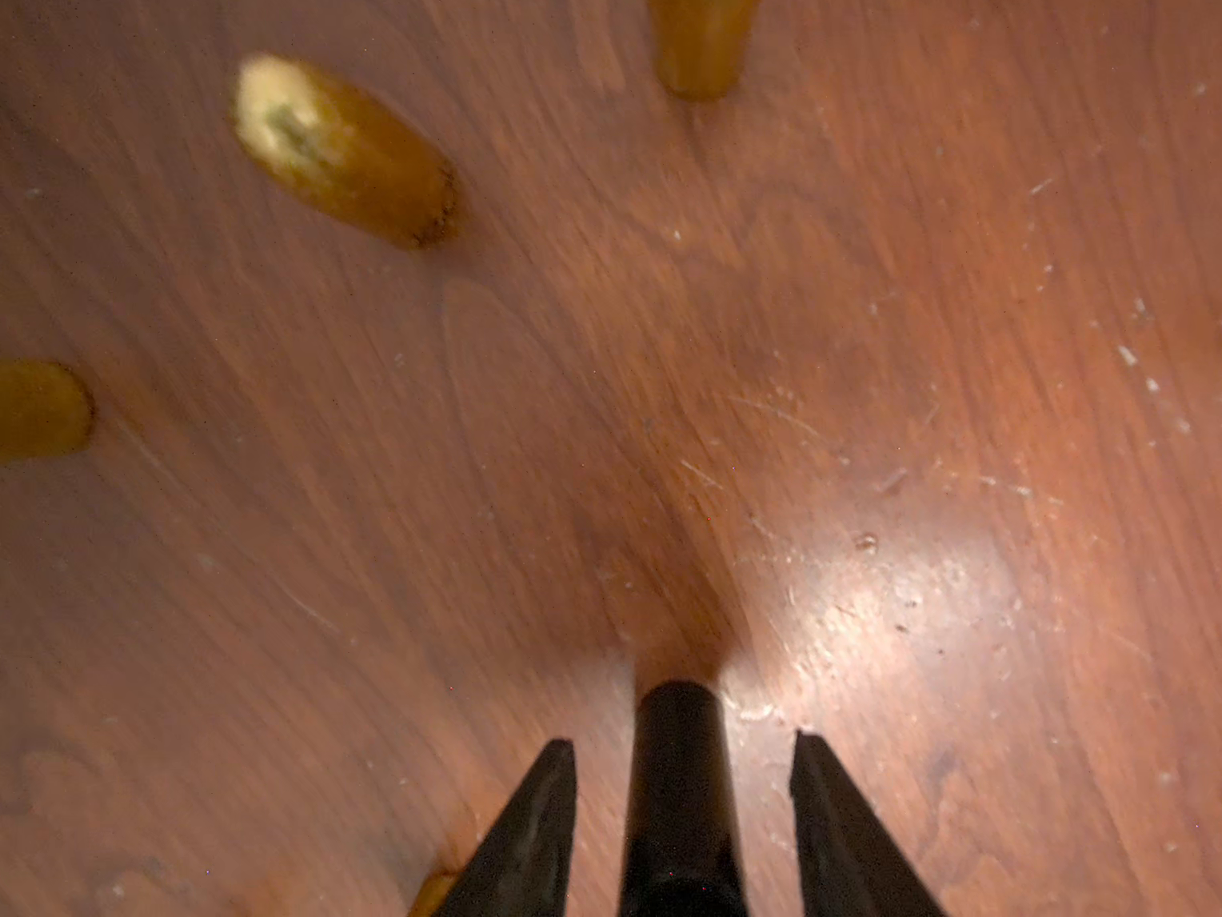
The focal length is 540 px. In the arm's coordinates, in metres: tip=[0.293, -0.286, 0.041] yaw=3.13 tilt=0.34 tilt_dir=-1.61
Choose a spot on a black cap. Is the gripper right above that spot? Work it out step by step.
Black cap: pixel (676, 789)
Spot straight below the gripper: (689, 705)
Gap right in the picture ≈ -0.003 m
Gap up in the picture ≈ -0.006 m
Picture right, in the arm's axes = (cos(yaw), sin(yaw)) = (cos(3.13), sin(3.13)) = (-1.000, 0.012)
Picture up, in the arm's axes = (-sin(yaw), cos(yaw)) = (-0.012, -1.000)
Move = gap right × picture right + gap up × picture up = -0.003 × (-1.000, 0.012) + (-0.006) × (-0.012, -1.000) = (0.003, 0.006) m
Goal = tip + move = (0.293, -0.286) + (0.003, 0.006) = (0.296, -0.280) m
Distance to move = √(0.003² + 0.006²) = 0.007 m
Lined up (within 0.02 m)? 0.007 < 0.02, so yes
